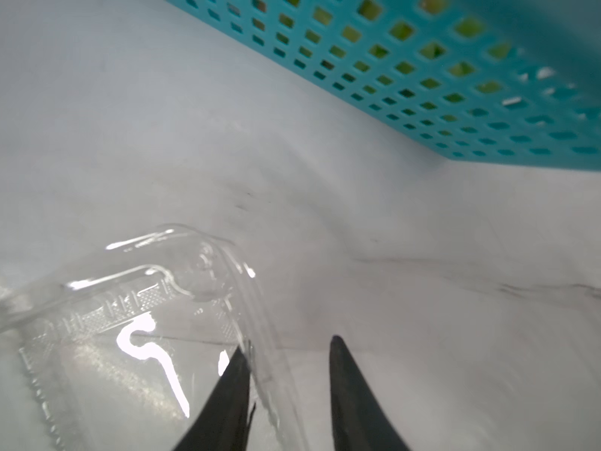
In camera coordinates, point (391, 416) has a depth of 158 mm.
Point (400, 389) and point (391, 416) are 16 mm apart.
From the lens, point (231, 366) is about 83 mm away.
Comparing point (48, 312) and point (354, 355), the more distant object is point (354, 355).
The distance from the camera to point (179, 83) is 122 mm.
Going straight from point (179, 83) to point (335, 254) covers 117 mm.
